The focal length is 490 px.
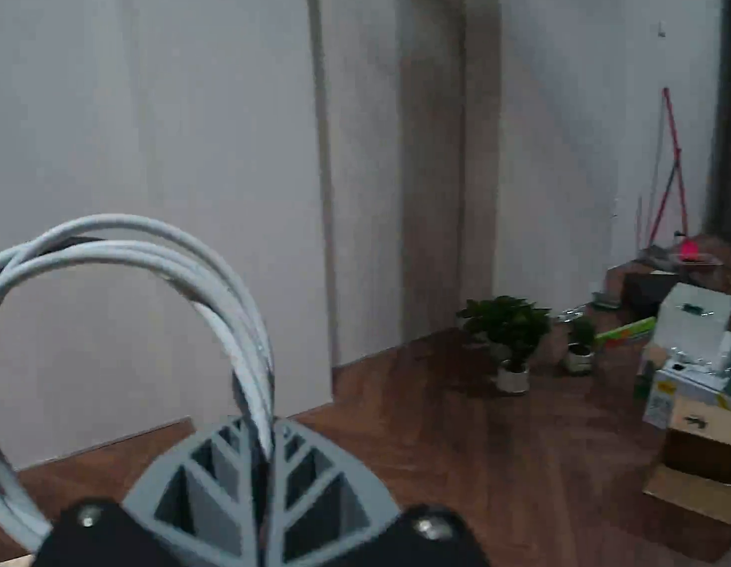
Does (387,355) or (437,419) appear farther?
(387,355)

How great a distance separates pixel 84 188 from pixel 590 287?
7.784 feet

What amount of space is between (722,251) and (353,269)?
2865mm

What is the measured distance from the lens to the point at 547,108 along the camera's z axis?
2.043 meters

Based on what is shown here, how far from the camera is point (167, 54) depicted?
3.780 feet

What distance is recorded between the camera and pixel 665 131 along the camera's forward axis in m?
3.071

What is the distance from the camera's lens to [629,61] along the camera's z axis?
2674mm

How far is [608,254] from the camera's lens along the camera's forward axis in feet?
8.570

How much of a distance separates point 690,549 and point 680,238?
2.776 meters

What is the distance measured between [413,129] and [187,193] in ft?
3.242

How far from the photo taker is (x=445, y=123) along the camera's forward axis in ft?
6.584

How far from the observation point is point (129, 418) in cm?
156.2

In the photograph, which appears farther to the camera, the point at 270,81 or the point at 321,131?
the point at 321,131

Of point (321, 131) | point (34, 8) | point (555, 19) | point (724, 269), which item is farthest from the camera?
point (724, 269)

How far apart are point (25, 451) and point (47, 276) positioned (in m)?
0.622

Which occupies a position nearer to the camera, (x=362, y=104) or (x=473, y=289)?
(x=362, y=104)

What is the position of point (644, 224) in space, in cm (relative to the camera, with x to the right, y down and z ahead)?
(177.3, -36.5, 319.0)

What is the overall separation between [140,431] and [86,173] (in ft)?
3.020

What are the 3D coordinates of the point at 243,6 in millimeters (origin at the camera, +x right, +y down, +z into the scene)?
(-307, -751, 1232)

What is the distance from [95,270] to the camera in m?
1.366

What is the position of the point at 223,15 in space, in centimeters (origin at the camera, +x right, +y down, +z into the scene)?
(-35.7, -71.7, 120.9)

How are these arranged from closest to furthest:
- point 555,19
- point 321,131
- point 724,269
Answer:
point 321,131 → point 555,19 → point 724,269

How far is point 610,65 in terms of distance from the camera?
87.35 inches
